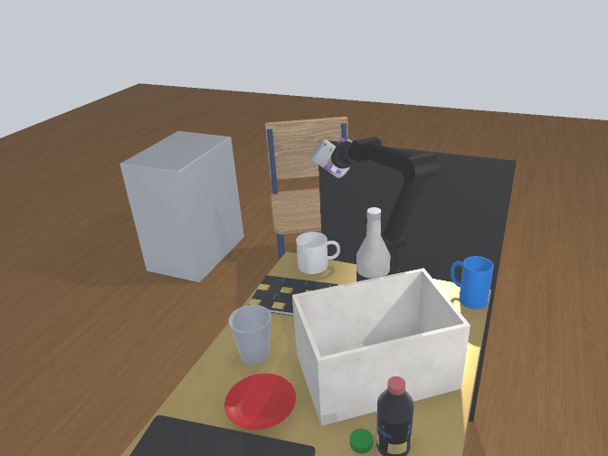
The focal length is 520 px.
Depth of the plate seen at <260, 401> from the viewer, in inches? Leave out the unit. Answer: 41.4
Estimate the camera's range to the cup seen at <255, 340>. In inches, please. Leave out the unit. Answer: 43.3
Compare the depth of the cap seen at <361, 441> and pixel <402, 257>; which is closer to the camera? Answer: cap seen at <361, 441>
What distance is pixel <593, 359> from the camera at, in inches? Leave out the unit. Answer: 87.9
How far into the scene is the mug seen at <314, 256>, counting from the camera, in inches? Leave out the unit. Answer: 55.2
